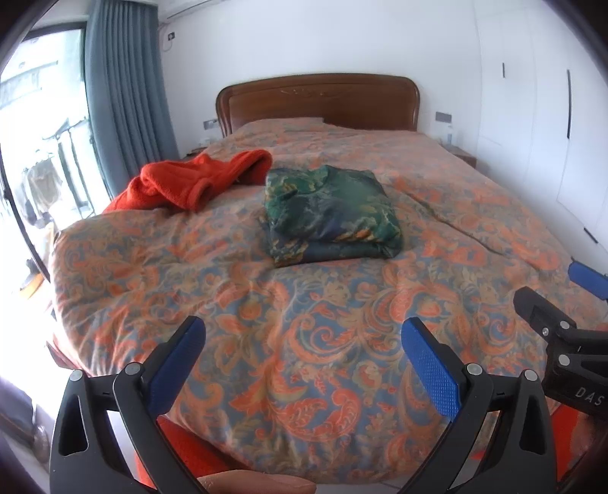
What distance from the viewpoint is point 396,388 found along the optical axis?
0.214 metres

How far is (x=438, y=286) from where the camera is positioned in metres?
0.331

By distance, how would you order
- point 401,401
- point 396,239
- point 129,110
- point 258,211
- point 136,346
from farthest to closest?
point 129,110 > point 258,211 > point 396,239 > point 136,346 > point 401,401

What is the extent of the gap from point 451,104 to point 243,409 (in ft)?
8.234

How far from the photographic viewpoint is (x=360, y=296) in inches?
13.10

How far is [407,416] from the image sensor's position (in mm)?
188

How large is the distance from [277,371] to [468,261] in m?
0.389

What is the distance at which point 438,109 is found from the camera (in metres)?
1.592

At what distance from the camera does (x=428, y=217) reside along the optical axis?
519 millimetres

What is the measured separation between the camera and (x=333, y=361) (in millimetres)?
254

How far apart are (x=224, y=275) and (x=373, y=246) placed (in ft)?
0.929

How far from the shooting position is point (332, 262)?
0.408 metres

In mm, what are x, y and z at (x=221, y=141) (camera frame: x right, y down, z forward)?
(-585, -805, 1511)

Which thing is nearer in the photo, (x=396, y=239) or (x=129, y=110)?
(x=396, y=239)

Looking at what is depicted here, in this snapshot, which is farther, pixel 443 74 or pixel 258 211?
pixel 443 74

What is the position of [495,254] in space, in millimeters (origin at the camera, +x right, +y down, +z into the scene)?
(418, 6, 377)

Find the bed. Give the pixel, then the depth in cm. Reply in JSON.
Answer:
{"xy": [289, 380], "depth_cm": 24.9}

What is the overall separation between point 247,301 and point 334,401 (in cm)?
21.4
